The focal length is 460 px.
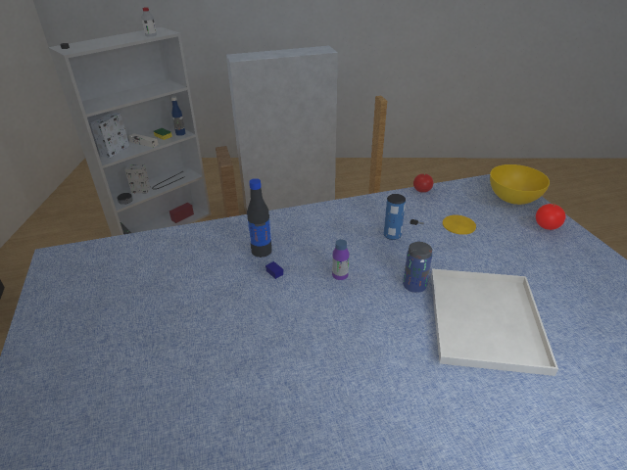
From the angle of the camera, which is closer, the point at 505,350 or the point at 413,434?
the point at 413,434

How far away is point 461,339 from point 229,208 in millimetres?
2104

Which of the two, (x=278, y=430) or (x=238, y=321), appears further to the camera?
(x=238, y=321)

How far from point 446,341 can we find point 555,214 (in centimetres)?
59.5

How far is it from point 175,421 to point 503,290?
2.762ft

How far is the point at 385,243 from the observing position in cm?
135.6

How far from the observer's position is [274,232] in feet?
4.614

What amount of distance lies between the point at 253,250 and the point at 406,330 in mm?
485

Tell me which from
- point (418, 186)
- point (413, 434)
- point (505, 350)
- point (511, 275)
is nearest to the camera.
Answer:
point (413, 434)

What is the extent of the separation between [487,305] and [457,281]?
0.337ft

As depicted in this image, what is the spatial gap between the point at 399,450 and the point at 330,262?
55.5cm

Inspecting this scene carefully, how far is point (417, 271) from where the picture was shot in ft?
3.727

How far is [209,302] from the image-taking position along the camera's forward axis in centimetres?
116.5

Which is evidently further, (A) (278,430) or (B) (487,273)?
(B) (487,273)

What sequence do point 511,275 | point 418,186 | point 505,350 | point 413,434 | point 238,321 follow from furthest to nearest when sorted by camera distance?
1. point 418,186
2. point 511,275
3. point 238,321
4. point 505,350
5. point 413,434

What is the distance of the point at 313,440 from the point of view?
2.836 ft

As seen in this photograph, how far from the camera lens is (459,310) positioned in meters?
1.127

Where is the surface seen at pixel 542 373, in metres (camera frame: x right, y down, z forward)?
(0.487, 0.295, 0.976)

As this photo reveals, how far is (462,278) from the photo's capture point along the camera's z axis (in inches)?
48.12

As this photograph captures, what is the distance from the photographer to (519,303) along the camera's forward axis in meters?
1.146

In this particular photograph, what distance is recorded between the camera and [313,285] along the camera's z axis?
121.1 cm

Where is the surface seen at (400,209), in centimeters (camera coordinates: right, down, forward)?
(24.6, -7.4, 130.1)

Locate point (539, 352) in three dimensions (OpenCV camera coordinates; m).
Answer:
(0.504, 0.261, 1.022)
